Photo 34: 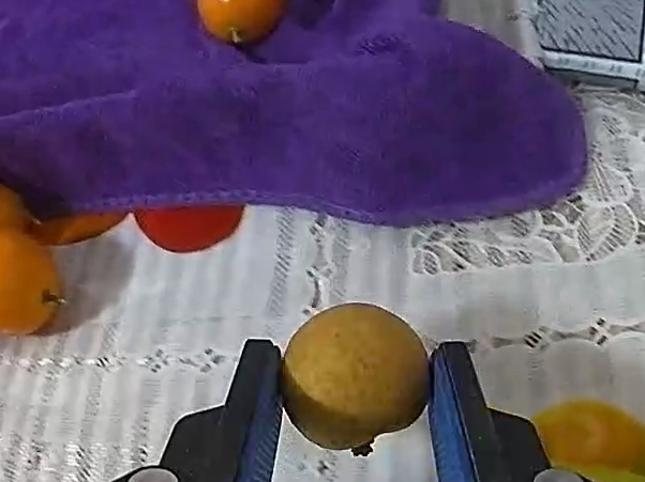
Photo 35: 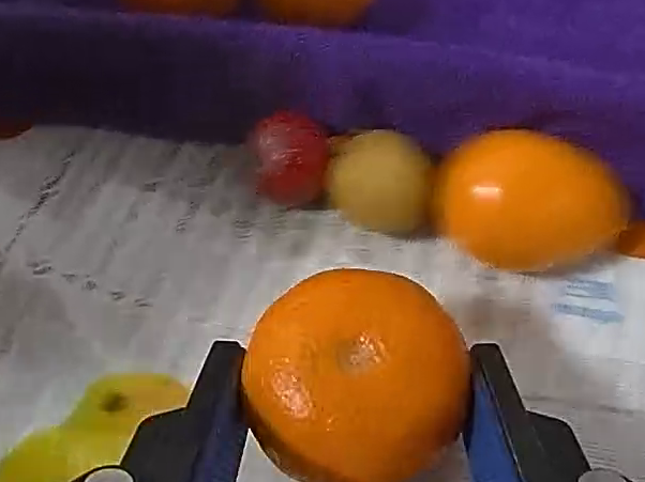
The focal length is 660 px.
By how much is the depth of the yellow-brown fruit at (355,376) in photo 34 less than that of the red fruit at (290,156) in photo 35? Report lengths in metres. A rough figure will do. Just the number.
0.05

